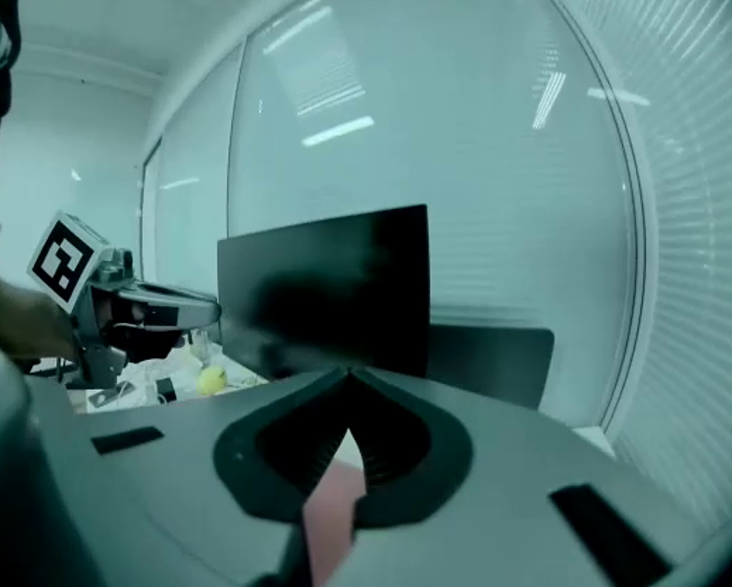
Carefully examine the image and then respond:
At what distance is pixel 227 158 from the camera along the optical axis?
69.7 centimetres

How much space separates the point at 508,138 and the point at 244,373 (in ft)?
3.25

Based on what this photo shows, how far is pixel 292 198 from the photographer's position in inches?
23.16

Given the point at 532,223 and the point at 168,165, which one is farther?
the point at 168,165

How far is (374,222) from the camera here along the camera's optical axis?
0.31 metres

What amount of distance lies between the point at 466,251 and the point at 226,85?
1.37m

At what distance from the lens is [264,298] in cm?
46.1

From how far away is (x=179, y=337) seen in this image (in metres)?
0.20

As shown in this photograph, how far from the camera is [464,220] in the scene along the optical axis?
41.3cm

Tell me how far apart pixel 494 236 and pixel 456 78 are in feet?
1.27

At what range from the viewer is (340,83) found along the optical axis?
44.6 centimetres

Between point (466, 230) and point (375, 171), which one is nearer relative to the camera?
point (466, 230)

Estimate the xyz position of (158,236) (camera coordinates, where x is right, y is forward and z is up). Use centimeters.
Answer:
(-167.6, 123.2, 41.5)

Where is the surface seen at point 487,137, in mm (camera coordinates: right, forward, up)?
(266, 351, 319)

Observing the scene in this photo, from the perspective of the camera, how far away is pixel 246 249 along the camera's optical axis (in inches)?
18.86

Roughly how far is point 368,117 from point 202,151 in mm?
1002

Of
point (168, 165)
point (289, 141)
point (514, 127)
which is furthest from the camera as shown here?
point (168, 165)

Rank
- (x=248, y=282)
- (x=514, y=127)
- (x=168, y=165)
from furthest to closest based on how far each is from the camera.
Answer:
(x=168, y=165) → (x=248, y=282) → (x=514, y=127)

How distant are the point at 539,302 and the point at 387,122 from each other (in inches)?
21.15

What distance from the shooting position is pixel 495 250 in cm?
39.9

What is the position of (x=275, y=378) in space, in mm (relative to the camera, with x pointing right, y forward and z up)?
(-213, 478, -211)

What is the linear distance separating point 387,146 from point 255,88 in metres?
0.73

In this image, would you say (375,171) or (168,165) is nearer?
(375,171)
